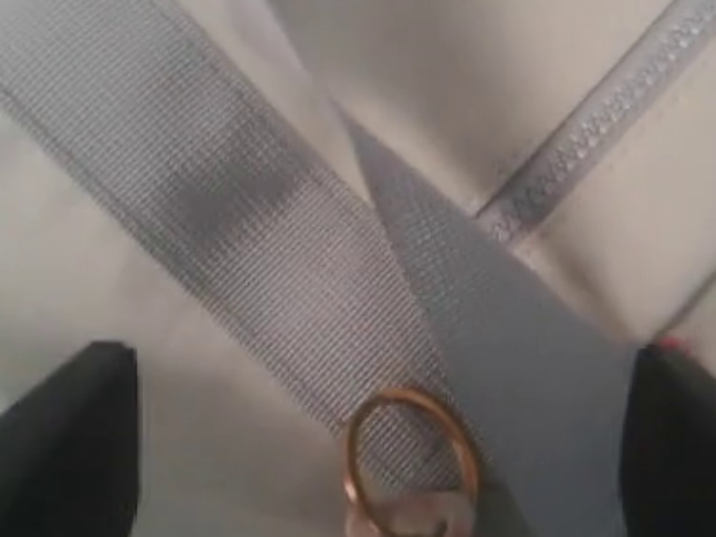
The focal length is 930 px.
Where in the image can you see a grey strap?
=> (191, 187)
